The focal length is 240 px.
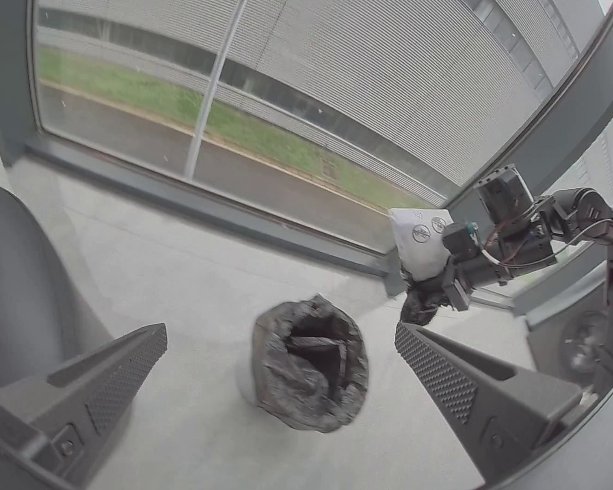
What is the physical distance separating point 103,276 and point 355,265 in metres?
0.822

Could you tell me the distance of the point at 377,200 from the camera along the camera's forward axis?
2.638 feet

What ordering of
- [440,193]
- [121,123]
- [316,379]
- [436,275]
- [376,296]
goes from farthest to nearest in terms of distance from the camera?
[376,296] > [440,193] > [121,123] > [316,379] > [436,275]

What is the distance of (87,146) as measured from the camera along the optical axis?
1.783 ft

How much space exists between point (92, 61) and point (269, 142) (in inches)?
21.36

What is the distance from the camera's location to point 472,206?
0.714 metres

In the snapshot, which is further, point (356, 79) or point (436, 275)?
point (356, 79)

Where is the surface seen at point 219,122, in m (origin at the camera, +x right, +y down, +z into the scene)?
(-0.225, -0.318, 0.557)

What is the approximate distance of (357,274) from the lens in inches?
37.71

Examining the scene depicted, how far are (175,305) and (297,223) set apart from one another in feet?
1.595

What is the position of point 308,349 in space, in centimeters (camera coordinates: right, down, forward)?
(0.7, 21.7, 49.3)

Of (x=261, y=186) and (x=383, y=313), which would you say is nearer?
(x=261, y=186)

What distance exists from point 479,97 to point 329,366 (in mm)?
760

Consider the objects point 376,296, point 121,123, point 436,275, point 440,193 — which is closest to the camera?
point 436,275

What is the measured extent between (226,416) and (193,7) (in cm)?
90.9

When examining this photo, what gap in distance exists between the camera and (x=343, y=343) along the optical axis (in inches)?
19.49

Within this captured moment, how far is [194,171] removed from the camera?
67.5 cm

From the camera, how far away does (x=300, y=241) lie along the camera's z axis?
0.831 meters

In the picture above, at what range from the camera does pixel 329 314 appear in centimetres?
49.2

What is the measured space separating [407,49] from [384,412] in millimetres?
996

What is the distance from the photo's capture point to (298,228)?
0.856 metres

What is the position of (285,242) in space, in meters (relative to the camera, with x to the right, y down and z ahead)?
(-0.069, -0.006, 0.811)

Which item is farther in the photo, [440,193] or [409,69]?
[440,193]
